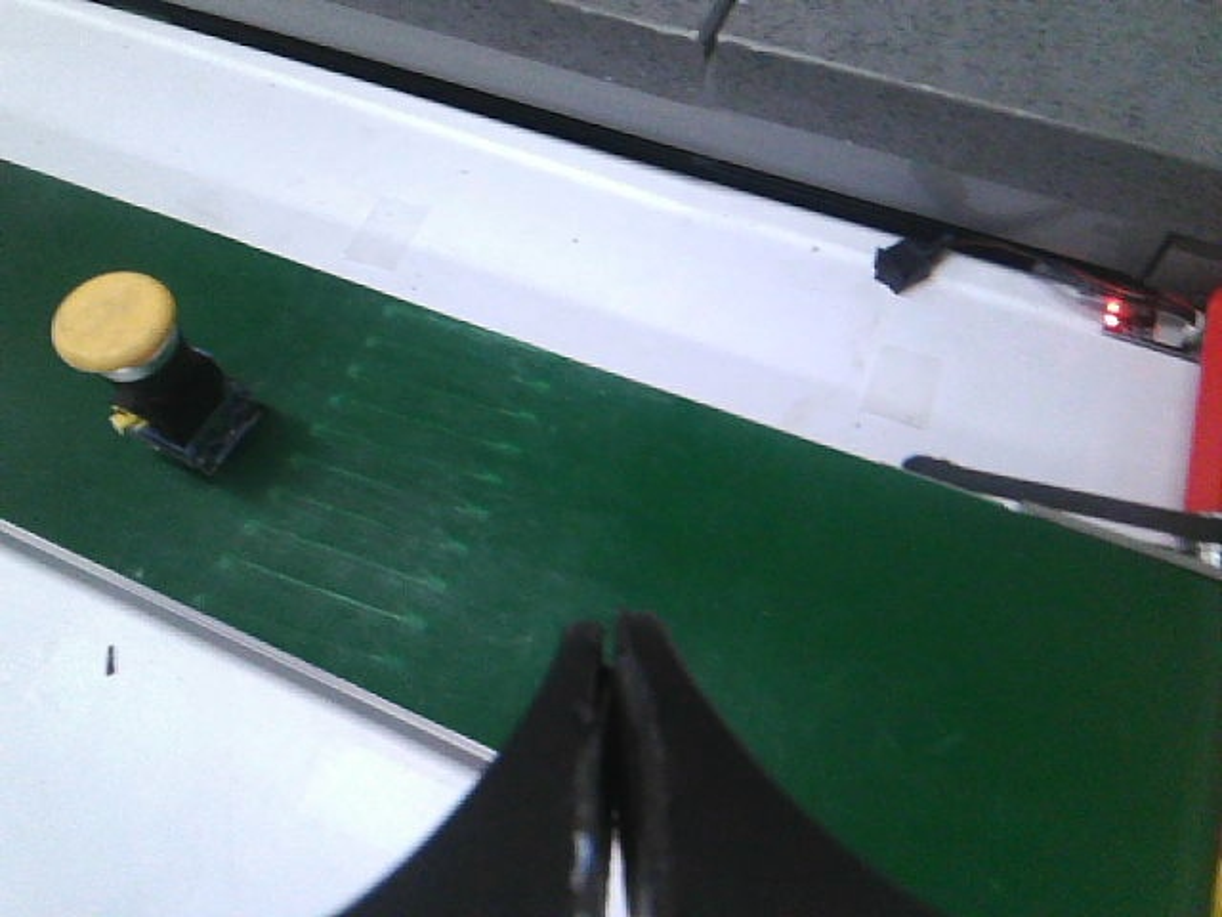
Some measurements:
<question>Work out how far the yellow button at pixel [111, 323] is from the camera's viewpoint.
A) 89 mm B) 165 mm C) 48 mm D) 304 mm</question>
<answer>D</answer>
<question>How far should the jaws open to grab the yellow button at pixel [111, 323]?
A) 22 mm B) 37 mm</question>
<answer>B</answer>
